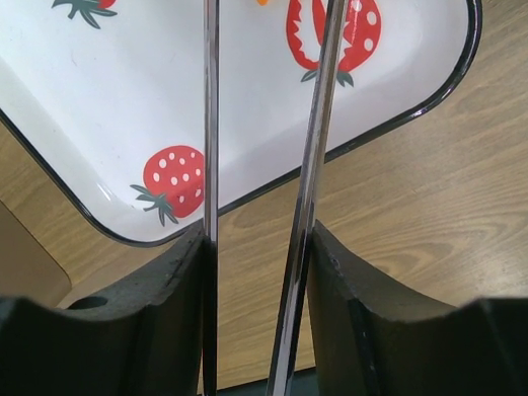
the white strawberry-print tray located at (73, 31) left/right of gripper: left
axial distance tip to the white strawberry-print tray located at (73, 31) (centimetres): 13.2
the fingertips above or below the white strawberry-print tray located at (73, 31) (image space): below
